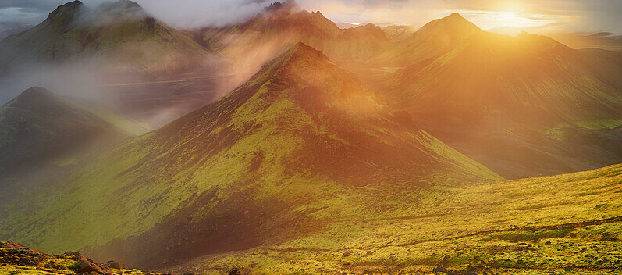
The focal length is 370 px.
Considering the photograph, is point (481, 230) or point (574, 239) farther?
point (481, 230)

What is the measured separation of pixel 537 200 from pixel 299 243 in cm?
4499

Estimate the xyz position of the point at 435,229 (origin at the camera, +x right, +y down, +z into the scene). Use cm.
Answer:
(2138, 1566, 6139)

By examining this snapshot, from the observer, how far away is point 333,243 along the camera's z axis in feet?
229

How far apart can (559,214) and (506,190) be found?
2596cm

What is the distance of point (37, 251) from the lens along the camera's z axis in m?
32.8

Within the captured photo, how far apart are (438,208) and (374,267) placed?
30535 mm

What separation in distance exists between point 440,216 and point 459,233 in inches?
600

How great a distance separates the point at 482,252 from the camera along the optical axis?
142 feet

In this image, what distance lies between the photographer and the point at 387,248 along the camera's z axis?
189 feet

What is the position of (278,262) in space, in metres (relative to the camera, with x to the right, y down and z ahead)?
(-5.42, 21.80, 65.26)

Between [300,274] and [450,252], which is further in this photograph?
[300,274]

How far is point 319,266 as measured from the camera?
56221 millimetres

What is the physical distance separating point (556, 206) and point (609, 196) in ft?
23.2

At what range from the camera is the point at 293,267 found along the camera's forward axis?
58839 millimetres

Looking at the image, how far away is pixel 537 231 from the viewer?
45.8 meters

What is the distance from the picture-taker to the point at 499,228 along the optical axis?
51231 millimetres

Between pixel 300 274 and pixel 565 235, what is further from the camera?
pixel 300 274

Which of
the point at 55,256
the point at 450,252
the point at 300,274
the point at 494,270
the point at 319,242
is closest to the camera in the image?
the point at 55,256

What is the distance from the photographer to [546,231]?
147 feet

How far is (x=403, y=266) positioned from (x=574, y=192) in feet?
118

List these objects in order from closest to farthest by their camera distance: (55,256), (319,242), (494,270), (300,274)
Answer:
(55,256) < (494,270) < (300,274) < (319,242)

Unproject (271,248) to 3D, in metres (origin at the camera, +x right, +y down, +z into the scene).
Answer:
(-7.72, 22.47, 75.85)
